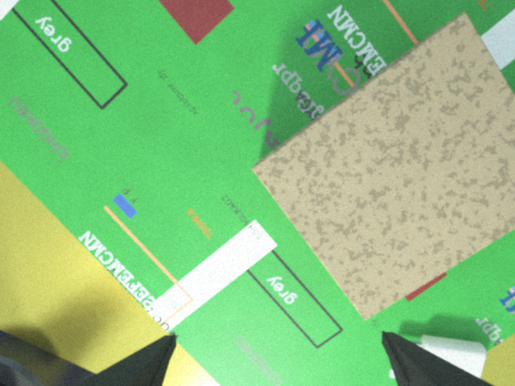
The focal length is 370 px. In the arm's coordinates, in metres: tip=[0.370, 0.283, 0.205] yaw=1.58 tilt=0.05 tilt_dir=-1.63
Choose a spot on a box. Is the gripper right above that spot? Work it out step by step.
Box: at (413, 169)
Going straight down, the gripper lands at: (286, 234)
Error right in the picture: about 0.066 m
Error up in the picture: about 0.048 m
Picture right, in the arm's axes = (cos(yaw), sin(yaw)) = (cos(1.58), sin(1.58)) = (-0.009, 1.000)
Picture up, in the arm's axes = (-sin(yaw), cos(yaw)) = (-1.000, -0.009)
Move = error right * picture right + error up * picture up = 0.066 * (-0.009, 1.000) + 0.048 * (-1.000, -0.009) = (-0.049, 0.066) m
New position = tip + move = (0.370, 0.283) + (-0.049, 0.066) = (0.321, 0.349) m
Length of the move = sqrt((-0.049)^2 + 0.066^2) = 0.082 m
Lined up (within 0.02 m)? 0.082 >= 0.02, so no
